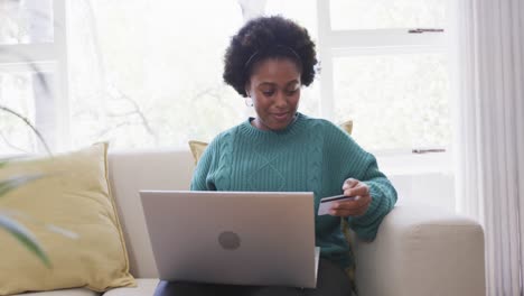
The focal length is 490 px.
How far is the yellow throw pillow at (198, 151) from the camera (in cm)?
166.6
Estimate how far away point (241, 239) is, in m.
1.068
